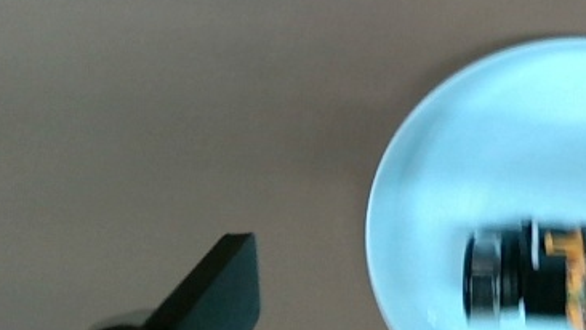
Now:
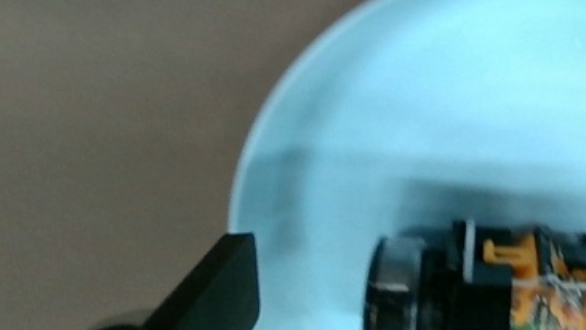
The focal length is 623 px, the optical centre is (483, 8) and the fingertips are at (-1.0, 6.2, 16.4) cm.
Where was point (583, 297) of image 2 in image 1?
out of view
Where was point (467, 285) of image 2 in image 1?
[534, 271]
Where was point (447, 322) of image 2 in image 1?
[521, 291]
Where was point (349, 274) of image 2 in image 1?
[451, 258]
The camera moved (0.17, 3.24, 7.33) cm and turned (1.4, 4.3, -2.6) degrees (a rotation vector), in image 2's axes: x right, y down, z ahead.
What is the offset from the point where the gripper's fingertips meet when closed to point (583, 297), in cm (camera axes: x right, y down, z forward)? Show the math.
In image 1: out of view, so can't triangulate
Estimated depth ≈ 17.3 cm
Right of the camera = (x − centre x) × depth ÷ focal length = (583 − 483) × 17.3 ÷ 623 = 2.8 cm
Down from the camera = (y − centre y) × depth ÷ focal length = (297 − 8) × 17.3 ÷ 623 = 8.0 cm
Offset = (right, down, depth) − fingertips = (2.8, 8.0, 17.3) − (-1.0, 6.2, 16.4) = (3.8, 1.8, 0.9) cm
Between the fingers? no
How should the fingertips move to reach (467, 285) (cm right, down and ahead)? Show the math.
In image 1: (534, 271)
Lens distortion: small
Without the rotation = (534, 271) rotated by (-1.4, -4.3, 2.6) degrees = (475, 289)
Shift in x = 475 − 467 = 8 px, too small to triangulate
Estimated depth ≈ 17.1 cm
Right of the camera = (x − centre x) × depth ÷ focal length = (467 − 483) × 17.1 ÷ 623 = -0.4 cm
Down from the camera = (y − centre y) × depth ÷ focal length = (285 − 8) × 17.1 ÷ 623 = 7.6 cm
Offset = (right, down, depth) − fingertips = (-0.4, 7.6, 17.1) − (-1.0, 6.2, 16.4) = (0.6, 1.4, 0.7) cm
Between the fingers? maybe
